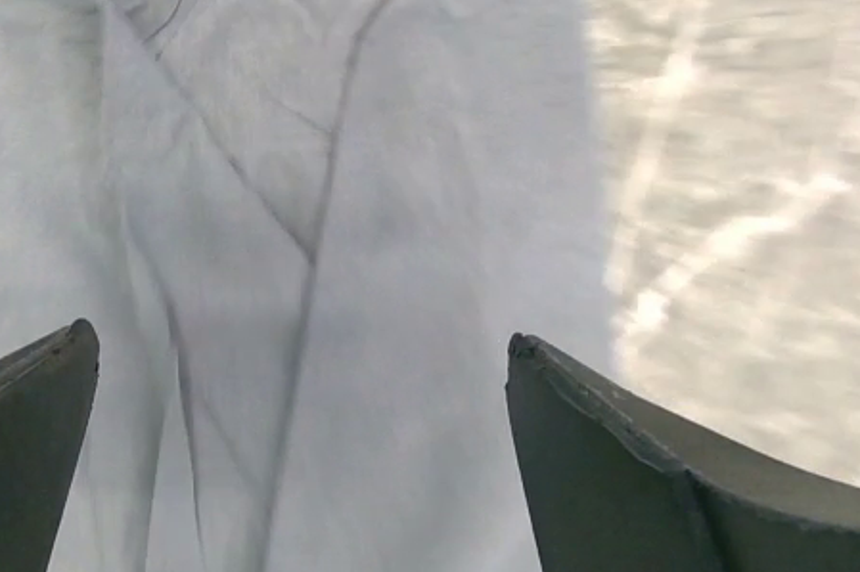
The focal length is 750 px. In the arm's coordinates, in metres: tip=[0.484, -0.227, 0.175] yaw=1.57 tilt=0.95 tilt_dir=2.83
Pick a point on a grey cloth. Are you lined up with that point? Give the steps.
Grey cloth: pixel (313, 234)
Spot straight below the gripper: (161, 302)
Error right in the image ≈ 0.061 m
Error up in the image ≈ 0.028 m
Image right, in the arm's axes = (cos(yaw), sin(yaw)) = (cos(1.57), sin(1.57)) = (0.001, 1.000)
Image up, in the arm's axes = (-sin(yaw), cos(yaw)) = (-1.000, 0.001)
Move = error right × image right + error up × image up = 0.061 × (0.001, 1.000) + 0.028 × (-1.000, 0.001) = (-0.028, 0.061) m
Goal = tip + move = (0.484, -0.227) + (-0.028, 0.061) = (0.456, -0.166) m
Length of the move = √((-0.028)² + 0.061²) = 0.067 m
Lined up (within 0.02 m)? 0.067 ≥ 0.02, so no
